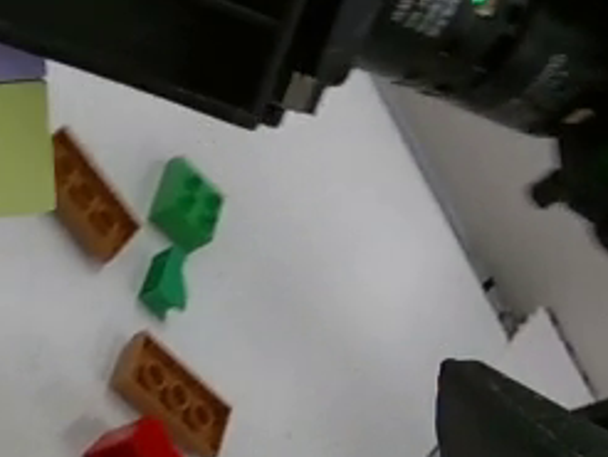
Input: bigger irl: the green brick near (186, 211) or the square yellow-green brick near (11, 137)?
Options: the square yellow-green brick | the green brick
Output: the green brick
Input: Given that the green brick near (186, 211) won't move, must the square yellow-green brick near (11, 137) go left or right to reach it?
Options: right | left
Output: right
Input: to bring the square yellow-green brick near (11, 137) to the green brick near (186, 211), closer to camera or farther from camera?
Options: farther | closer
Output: farther
